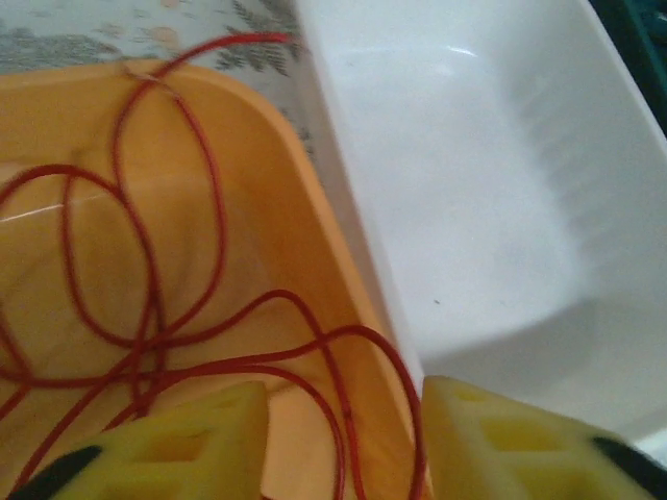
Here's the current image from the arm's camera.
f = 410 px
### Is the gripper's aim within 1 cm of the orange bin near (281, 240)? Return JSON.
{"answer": false}

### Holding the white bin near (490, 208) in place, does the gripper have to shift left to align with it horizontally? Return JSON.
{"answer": false}

